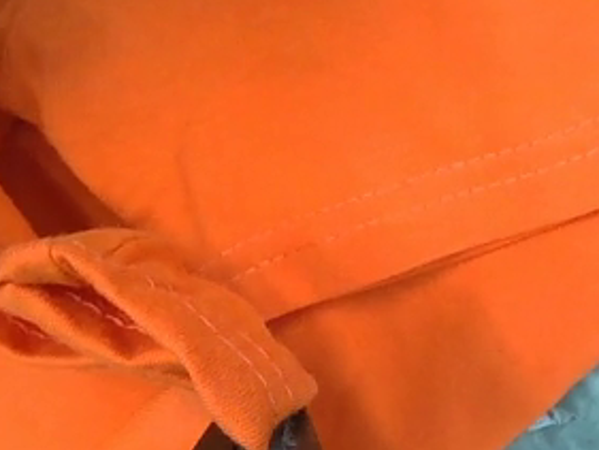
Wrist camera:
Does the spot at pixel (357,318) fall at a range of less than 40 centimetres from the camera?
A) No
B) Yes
B
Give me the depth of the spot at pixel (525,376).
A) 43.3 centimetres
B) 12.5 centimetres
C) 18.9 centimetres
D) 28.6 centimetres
C
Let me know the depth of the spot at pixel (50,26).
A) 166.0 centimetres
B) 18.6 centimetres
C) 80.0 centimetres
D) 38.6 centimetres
B
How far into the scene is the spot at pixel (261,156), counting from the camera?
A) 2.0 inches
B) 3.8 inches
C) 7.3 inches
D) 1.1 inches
C
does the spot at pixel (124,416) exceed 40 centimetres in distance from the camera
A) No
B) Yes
A
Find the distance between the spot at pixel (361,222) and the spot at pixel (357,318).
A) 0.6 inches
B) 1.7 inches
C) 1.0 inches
C
